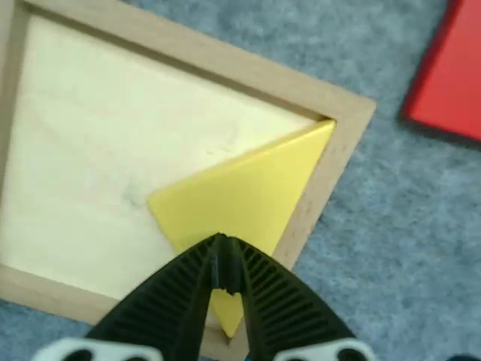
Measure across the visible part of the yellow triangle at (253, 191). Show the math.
Actual size ≈ 3.4 cm
Edges: (239, 157), (275, 245)
Size in the image = sqrt((275 - 239)^2 + (245 - 157)^2) = 95 px
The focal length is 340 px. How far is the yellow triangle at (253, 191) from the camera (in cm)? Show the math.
Distance = focal length * actual size / size in the image = 340 * 3.4 / 95 = 12.2 cm
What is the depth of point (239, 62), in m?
0.10
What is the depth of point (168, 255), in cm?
13.2
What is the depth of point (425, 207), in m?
0.12
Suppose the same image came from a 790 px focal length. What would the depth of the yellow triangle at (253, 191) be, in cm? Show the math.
Distance = focal length * actual size / size in the image = 790 * 3.4 / 95 = 28.3 cm
